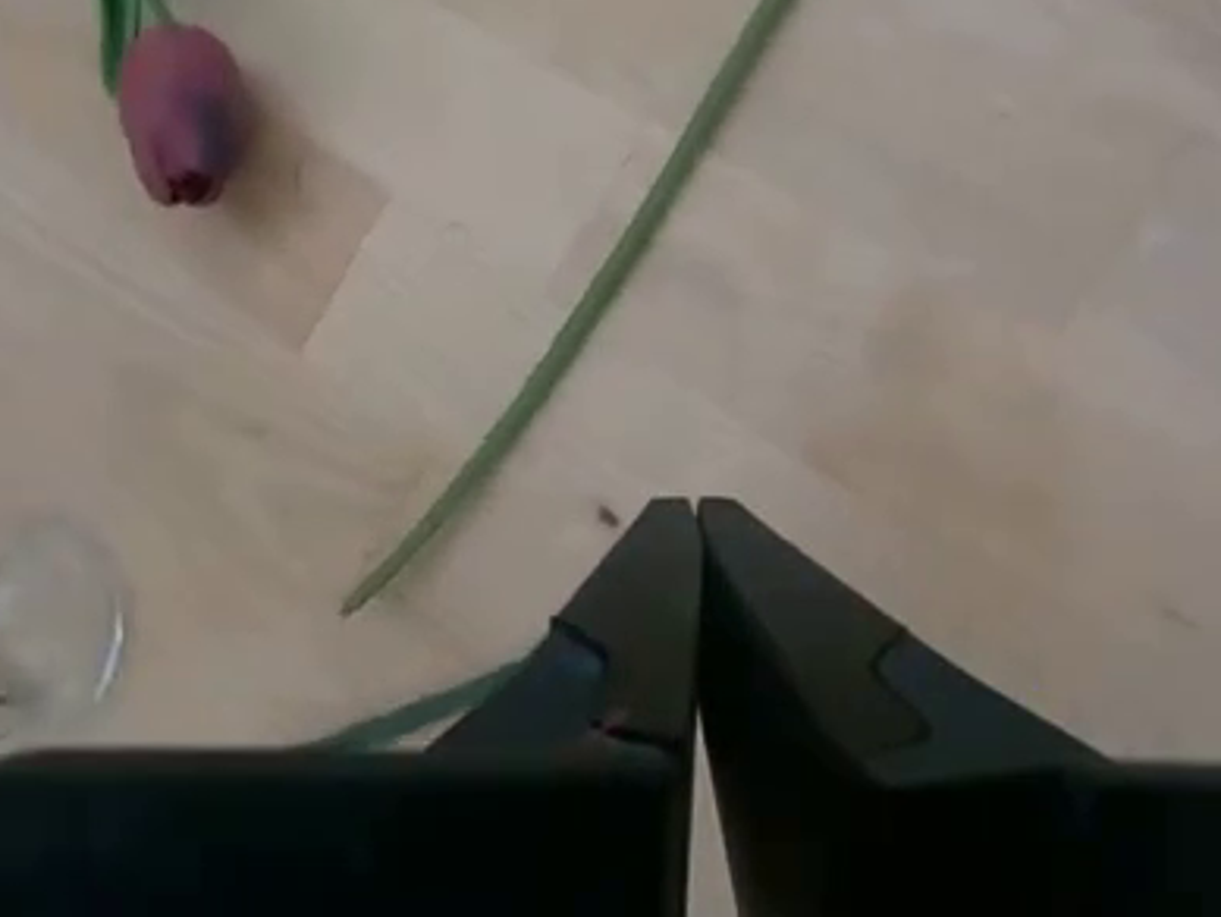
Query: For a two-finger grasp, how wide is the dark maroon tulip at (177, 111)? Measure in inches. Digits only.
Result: 1.2
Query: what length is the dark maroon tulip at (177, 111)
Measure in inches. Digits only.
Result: 1.8
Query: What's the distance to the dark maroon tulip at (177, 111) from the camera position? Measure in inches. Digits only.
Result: 9.7
